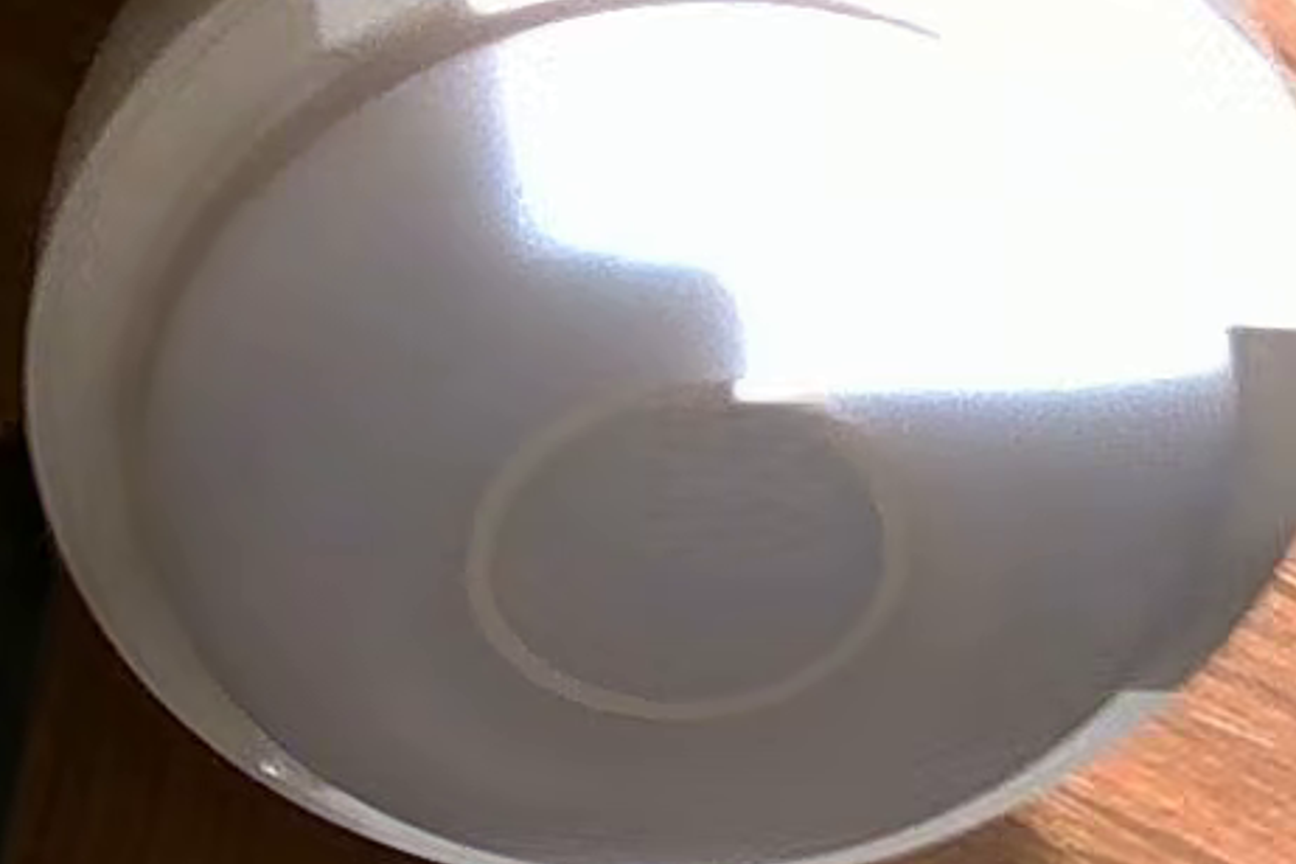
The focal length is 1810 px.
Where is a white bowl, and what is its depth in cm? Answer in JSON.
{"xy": [697, 290], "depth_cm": 9.2}
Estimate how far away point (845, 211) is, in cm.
9.0
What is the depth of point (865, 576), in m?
0.10
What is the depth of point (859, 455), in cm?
9.7
